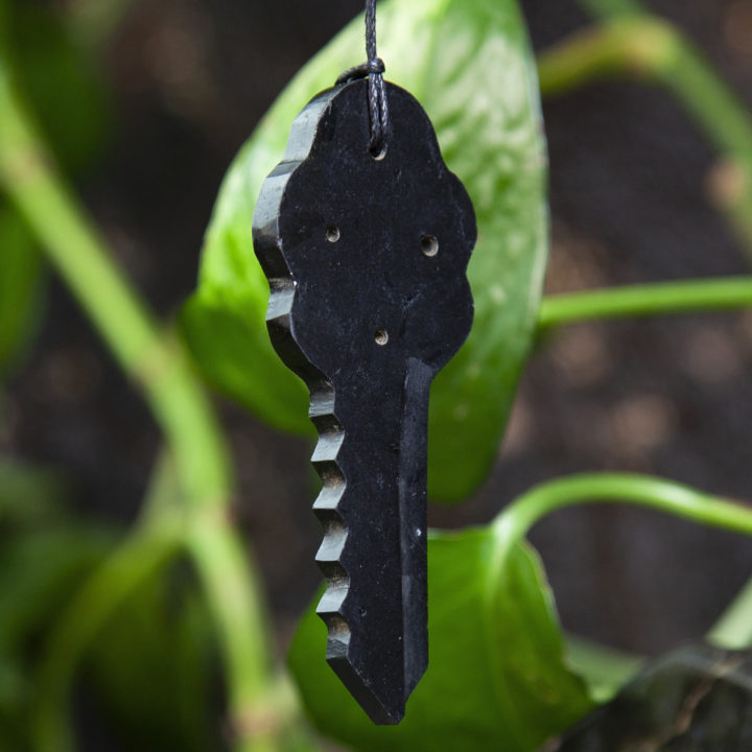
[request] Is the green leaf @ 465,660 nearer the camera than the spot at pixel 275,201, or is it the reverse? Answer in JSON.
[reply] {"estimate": "spot at pixel 275,201"}
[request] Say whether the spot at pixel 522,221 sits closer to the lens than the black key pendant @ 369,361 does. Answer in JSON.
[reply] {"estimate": false}
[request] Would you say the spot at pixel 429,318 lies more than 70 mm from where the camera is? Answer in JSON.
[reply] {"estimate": true}
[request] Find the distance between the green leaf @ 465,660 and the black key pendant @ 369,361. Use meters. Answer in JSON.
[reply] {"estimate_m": 0.05}
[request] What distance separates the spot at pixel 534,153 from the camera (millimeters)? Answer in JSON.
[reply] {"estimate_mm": 188}
